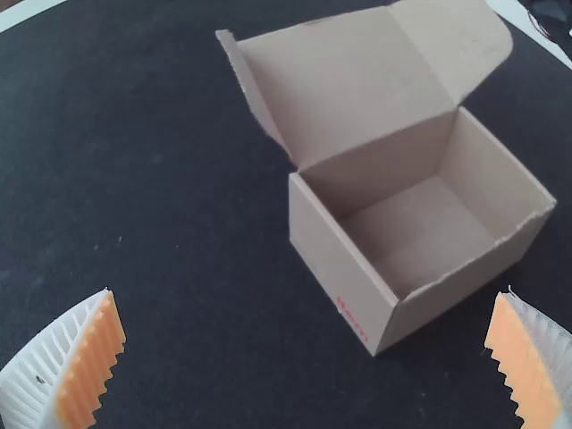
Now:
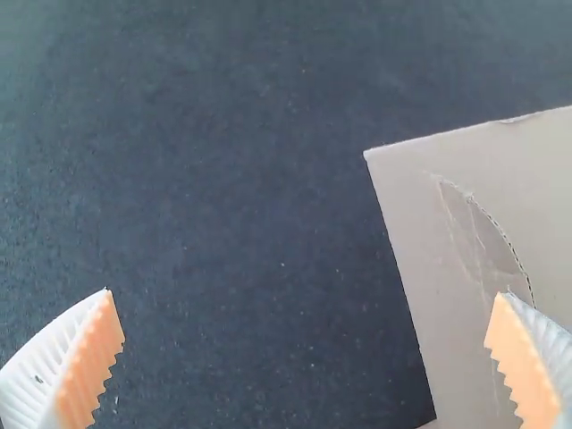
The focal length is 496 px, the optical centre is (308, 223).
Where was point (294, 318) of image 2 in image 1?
[229, 178]
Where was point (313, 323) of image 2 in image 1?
[241, 178]
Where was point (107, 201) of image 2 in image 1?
[112, 143]
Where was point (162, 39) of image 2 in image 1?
[136, 60]
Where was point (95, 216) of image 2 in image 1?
[105, 151]
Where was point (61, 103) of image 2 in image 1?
[76, 102]
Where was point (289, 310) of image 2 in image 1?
[225, 174]
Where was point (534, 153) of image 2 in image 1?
[330, 32]
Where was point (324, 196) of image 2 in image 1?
[243, 118]
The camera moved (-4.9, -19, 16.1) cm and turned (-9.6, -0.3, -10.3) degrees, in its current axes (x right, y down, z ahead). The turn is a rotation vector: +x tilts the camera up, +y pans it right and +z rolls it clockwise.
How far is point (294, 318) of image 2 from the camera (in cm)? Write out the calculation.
Match in image 1: (229, 178)
Lens distortion: small
Corrected for the turn = (229, 178) rotated by (9.6, 0.3, 10.3) degrees = (246, 79)
Disparity in y = 79 − 318 = -239 px
Pixels from centre = 79 − 223 = -144 px
Depth = (focal length × move down − pixels from centre × move ahead) / disparity = (496 × (-19) − (-144) × 16.1) / (-239) = (-9424 − (-2318.4)) / (-239) = -7105.6 / (-239) = 29.7 cm
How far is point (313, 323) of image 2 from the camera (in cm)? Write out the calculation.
Match in image 1: (241, 178)
Lens distortion: small
Corrected for the turn = (241, 178) rotated by (9.6, 0.3, 10.3) degrees = (259, 81)
Disparity in y = 81 − 323 = -242 px
Pixels from centre = 81 − 223 = -142 px
Depth = (focal length × move down − pixels from centre × move ahead) / disparity = (496 × (-19) − (-142) × 16.1) / (-242) = (-9424 − (-2286.2)) / (-242) = -7137.8 / (-242) = 29.5 cm
